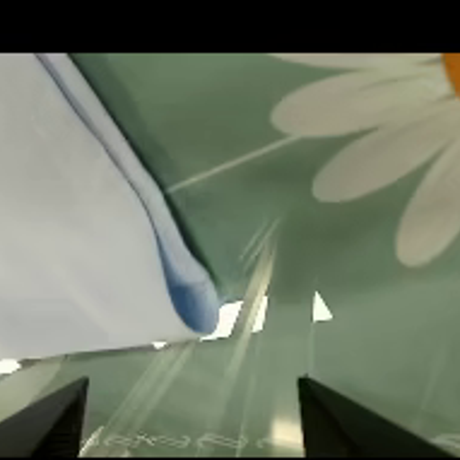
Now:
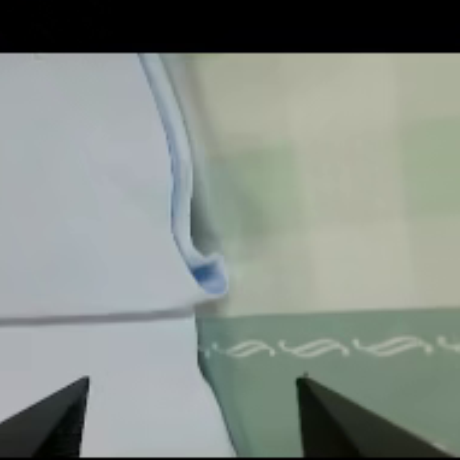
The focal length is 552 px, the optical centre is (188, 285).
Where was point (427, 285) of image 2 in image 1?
out of view
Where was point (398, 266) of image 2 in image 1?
out of view
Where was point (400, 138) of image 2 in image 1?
out of view
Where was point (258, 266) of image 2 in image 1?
out of view
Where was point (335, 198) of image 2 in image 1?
out of view
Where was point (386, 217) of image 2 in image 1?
out of view
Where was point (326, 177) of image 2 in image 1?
out of view
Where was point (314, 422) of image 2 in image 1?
on the gripper
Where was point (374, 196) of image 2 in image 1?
out of view
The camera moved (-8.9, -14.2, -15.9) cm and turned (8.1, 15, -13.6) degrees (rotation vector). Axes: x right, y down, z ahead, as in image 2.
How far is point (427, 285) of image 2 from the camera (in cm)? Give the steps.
Match in image 1: out of view, so can't triangulate
Estimated depth ≈ 24.1 cm
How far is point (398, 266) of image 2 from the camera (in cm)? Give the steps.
Match in image 1: out of view, so can't triangulate
Estimated depth ≈ 24.2 cm
